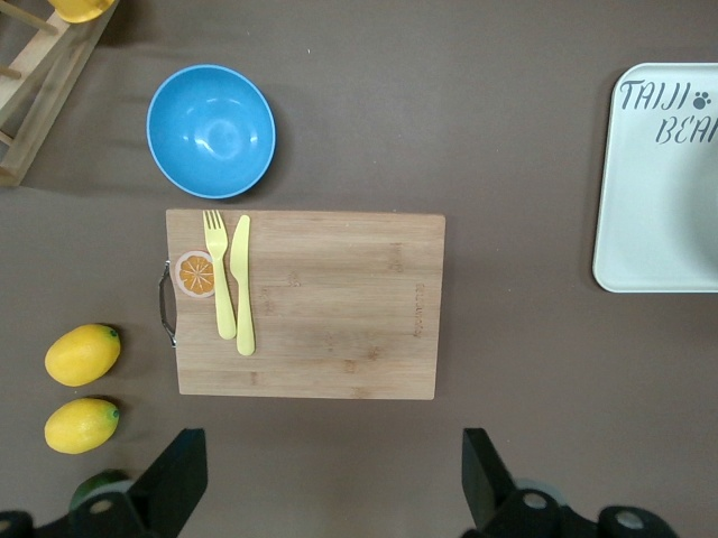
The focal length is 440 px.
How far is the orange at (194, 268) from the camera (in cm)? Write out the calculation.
True span: about 5.5 cm
Opposite edges: (194, 251), (194, 296)
Span in pixels = 296 - 251 = 45 px
Distance from the camera = focal length * true span / span in pixels = 440 * 5.5 / 45 = 53.8 cm
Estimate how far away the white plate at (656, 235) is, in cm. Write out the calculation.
True span: about 26.5 cm
Opposite edges: (655, 64), (655, 291)
Span in pixels = 291 - 64 = 227 px
Distance from the camera = focal length * true span / span in pixels = 440 * 26.5 / 227 = 51.4 cm
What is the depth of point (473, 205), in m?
0.519
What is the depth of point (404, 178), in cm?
51.2
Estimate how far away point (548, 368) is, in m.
0.562
